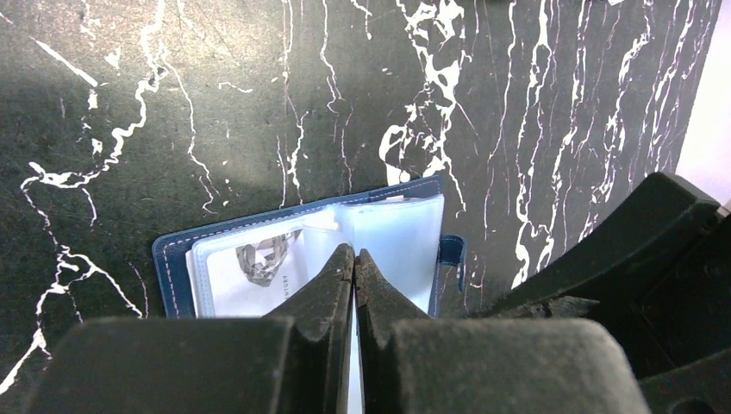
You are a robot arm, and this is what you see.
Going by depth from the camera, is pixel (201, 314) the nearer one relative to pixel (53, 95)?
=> no
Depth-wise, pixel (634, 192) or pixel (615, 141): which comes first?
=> Pixel (634, 192) is in front.
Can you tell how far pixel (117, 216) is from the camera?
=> Depth: 13 cm.
